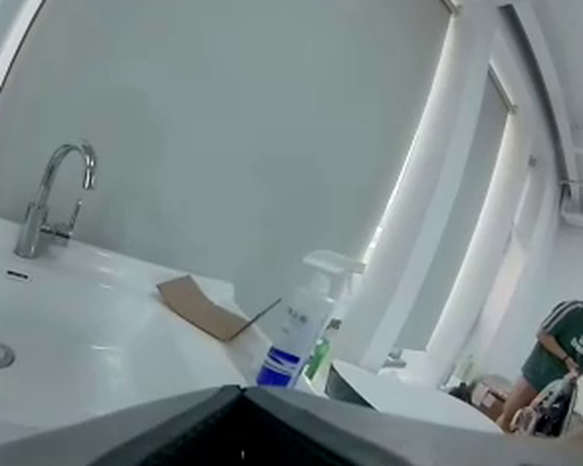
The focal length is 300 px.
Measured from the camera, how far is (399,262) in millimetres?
1359

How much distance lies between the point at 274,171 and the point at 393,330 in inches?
38.03

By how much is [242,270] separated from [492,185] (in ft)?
6.78

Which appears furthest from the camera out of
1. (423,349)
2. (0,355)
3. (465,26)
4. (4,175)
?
(423,349)

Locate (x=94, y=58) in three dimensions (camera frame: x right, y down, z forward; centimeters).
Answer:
(-50.8, -48.0, 62.1)

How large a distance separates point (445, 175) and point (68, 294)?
1.52 metres

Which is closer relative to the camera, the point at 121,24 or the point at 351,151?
the point at 121,24

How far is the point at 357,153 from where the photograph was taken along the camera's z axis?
4.150 ft

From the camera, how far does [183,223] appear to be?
2.912ft

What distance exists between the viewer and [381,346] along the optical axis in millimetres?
1383

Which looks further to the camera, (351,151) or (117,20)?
(351,151)

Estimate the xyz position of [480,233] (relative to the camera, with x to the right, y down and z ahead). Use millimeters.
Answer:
(1416, -9, 2084)

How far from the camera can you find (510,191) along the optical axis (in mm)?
2020

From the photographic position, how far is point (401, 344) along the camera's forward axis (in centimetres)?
188.0

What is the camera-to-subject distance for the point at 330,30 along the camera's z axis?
1038mm

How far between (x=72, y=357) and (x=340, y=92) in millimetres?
1202

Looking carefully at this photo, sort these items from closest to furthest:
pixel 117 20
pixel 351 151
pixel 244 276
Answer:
pixel 117 20 < pixel 244 276 < pixel 351 151

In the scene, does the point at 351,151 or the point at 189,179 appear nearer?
the point at 189,179

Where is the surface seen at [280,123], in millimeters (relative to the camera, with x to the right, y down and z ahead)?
(-32, -383, 1012)

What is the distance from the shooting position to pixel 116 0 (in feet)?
2.00

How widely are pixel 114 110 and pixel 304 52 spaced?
0.69 m

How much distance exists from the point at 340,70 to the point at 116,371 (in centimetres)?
121.9

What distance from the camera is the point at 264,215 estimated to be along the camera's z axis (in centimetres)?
106.4
